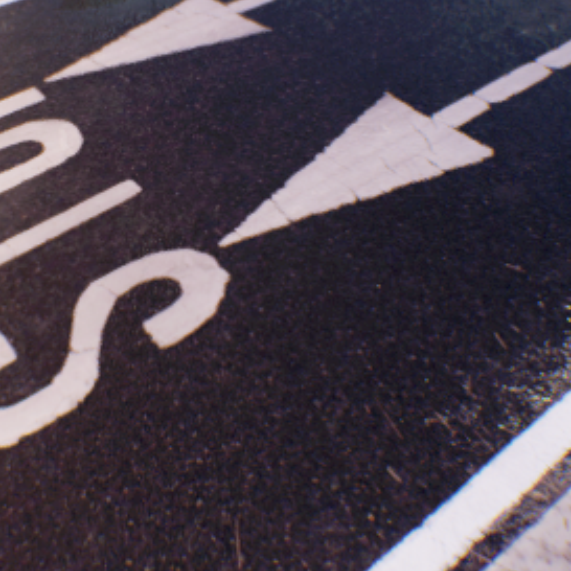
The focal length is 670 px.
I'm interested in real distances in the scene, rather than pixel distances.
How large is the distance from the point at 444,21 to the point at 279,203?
8.17 feet

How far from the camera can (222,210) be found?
3696mm

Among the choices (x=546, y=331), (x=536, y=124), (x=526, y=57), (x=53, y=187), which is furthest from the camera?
(x=526, y=57)

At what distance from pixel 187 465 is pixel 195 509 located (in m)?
0.17

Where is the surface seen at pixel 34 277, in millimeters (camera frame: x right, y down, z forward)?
(-1280, -38, 3290)

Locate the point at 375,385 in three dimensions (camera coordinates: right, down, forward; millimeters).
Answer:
(342, 387, 3063)

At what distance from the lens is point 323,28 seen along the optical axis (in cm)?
510

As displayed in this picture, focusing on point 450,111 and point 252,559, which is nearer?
point 252,559

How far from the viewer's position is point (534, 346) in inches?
128

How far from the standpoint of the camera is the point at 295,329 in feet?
10.5

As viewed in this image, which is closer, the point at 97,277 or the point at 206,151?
the point at 97,277

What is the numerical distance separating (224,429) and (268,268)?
0.89m

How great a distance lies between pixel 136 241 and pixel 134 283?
29cm

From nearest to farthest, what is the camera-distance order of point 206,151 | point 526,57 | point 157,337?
point 157,337
point 206,151
point 526,57

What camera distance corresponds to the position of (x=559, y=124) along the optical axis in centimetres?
436

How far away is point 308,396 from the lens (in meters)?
3.00

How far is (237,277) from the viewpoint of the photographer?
3.39 metres

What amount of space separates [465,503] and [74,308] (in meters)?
1.80

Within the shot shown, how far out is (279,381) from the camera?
303 centimetres

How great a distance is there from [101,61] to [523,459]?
11.9 feet

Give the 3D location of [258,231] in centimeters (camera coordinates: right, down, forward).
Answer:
(-16, -30, 361)

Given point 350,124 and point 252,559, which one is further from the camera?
point 350,124

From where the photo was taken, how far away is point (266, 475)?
2764 millimetres
